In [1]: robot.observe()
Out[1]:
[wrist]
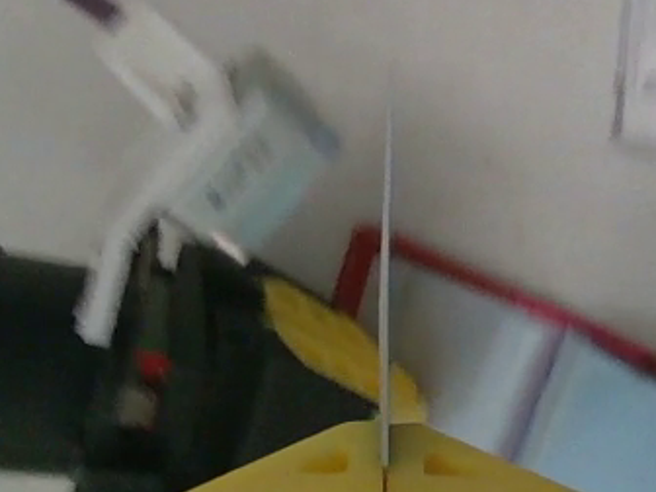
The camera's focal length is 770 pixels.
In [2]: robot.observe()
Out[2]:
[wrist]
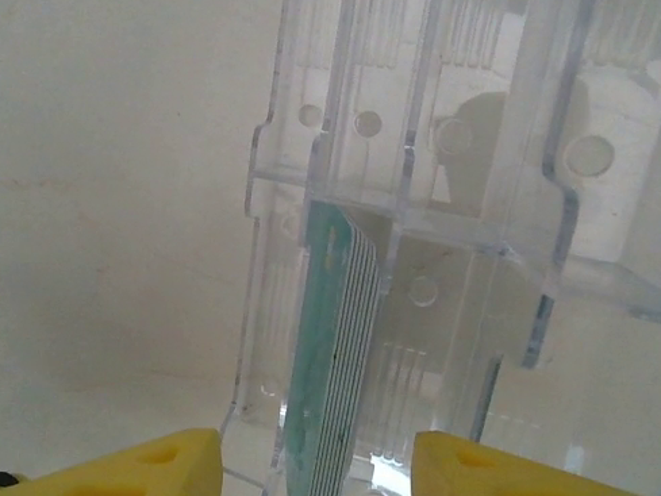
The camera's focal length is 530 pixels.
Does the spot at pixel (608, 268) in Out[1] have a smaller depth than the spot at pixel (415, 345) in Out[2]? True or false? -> false
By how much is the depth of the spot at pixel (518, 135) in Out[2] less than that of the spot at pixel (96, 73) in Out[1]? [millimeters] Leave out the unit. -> 165
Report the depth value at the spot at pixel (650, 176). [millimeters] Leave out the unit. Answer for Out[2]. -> 151
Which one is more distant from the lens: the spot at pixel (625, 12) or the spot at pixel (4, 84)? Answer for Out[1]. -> spot at pixel (4, 84)
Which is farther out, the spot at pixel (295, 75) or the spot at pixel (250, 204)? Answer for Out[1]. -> spot at pixel (295, 75)
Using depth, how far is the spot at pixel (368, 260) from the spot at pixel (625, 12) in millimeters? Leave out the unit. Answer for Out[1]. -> 114
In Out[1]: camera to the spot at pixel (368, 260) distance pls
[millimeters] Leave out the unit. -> 263
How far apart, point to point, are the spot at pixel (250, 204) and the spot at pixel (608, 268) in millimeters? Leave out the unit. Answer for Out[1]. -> 113
